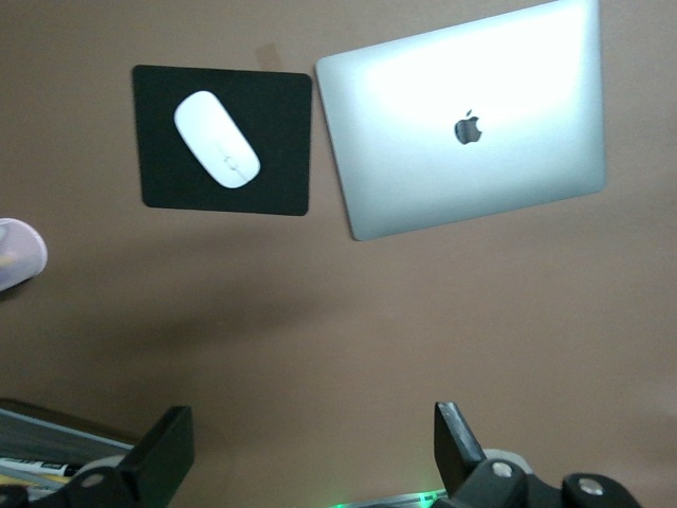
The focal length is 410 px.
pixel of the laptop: (465,121)
